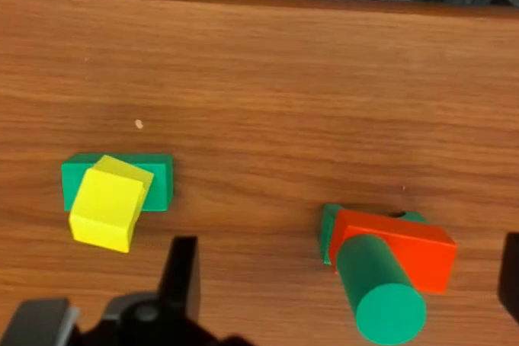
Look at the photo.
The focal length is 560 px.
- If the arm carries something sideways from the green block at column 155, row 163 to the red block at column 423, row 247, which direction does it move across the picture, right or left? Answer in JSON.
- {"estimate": "right"}
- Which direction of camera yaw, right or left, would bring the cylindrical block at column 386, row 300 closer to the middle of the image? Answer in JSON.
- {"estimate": "right"}
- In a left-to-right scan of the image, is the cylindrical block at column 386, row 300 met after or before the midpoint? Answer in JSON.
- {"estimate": "after"}
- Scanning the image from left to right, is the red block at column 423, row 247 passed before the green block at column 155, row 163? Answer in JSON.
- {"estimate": "no"}
